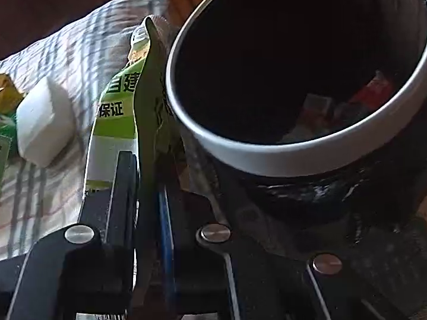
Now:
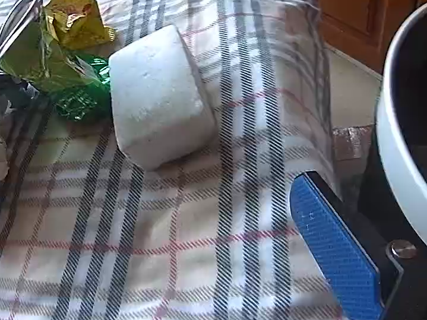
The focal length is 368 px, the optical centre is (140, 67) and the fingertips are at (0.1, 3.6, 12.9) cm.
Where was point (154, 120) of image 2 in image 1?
[33, 133]
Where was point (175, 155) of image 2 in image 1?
[55, 152]
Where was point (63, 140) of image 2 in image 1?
[6, 168]
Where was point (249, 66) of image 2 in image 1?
[92, 84]
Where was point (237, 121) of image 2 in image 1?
[85, 119]
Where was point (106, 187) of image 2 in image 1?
[27, 184]
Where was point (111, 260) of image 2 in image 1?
[31, 222]
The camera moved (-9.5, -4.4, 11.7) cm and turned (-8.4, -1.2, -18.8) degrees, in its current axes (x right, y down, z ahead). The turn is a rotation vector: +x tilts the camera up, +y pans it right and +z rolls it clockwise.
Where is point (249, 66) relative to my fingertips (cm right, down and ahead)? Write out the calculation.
Same point in image 1: (92, 84)
Lens distortion: small
With the camera's turn undone = (92, 84) rotated by (8.4, 1.2, 18.8) degrees = (105, 16)
Parallax in x = 105 − 249 = -144 px
Pixels from centre = 105 − 140 = -35 px
Depth = (focal length × move right − pixels from centre × move ahead) / parallax = (368 × (-9.5) − (-35) × 11.7) / (-144) = (-3496 − (-409.5)) / (-144) = -3086.5 / (-144) = 21.4 cm
Right of the camera ≈ 6.6 cm
Down from the camera ≈ -0.1 cm
Offset = (right, down, depth) − fingertips = (6.6, -0.1, 21.4) − (0.1, 3.6, 12.9) = (6.5, -3.7, 8.5) cm
If I closed now, would that point be between the fingertips? no
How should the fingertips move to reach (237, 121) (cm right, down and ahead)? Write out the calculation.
Same point in image 1: (85, 119)
Lens distortion: small
With the camera's turn undone = (85, 119) rotated by (8.4, 1.2, 18.8) degrees = (88, 47)
Parallax in x = 88 − 237 = -149 px
Pixels from centre = 88 − 140 = -52 px
Depth = (focal length × move right − pixels from centre × move ahead) / parallax = (368 × (-9.5) − (-52) × 11.7) / (-149) = (-3496 − (-608.4)) / (-149) = -2887.6 / (-149) = 19.4 cm
Right of the camera ≈ 5.3 cm
Down from the camera ≈ 2.9 cm
Offset = (right, down, depth) − fingertips = (5.3, 2.9, 19.4) − (0.1, 3.6, 12.9) = (5.2, -0.7, 6.5) cm
If I closed now, would that point be between the fingertips? no
